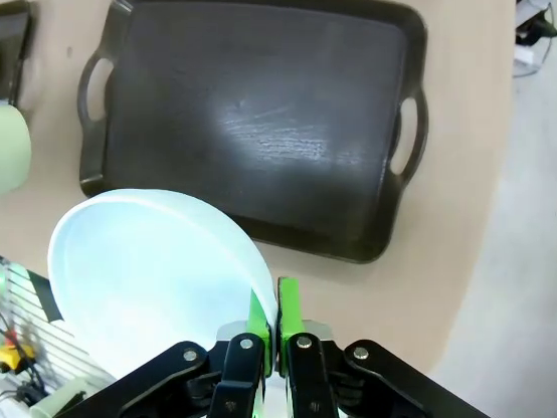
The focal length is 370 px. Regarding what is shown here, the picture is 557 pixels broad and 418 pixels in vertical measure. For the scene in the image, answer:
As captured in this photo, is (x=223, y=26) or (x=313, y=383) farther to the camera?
(x=223, y=26)

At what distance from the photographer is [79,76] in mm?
439

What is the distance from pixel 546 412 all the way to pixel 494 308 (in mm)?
806

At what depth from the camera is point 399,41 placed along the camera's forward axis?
36.4 cm

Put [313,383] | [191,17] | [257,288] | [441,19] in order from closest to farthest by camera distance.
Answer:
[313,383] → [257,288] → [441,19] → [191,17]

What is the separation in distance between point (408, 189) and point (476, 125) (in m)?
0.11

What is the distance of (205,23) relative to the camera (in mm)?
394

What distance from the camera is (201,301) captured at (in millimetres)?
156

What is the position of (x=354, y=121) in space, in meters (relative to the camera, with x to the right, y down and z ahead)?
(0.083, -0.096, 0.386)

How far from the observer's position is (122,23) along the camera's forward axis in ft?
1.34

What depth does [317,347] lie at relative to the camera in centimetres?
10.5

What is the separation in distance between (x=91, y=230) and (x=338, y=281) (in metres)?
0.33

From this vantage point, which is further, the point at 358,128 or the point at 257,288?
the point at 358,128

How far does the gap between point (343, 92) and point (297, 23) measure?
97 millimetres

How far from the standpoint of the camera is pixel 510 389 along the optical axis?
130.7 centimetres

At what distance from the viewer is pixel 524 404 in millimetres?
1306

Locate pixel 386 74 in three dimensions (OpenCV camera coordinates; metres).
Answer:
(0.120, -0.147, 0.372)
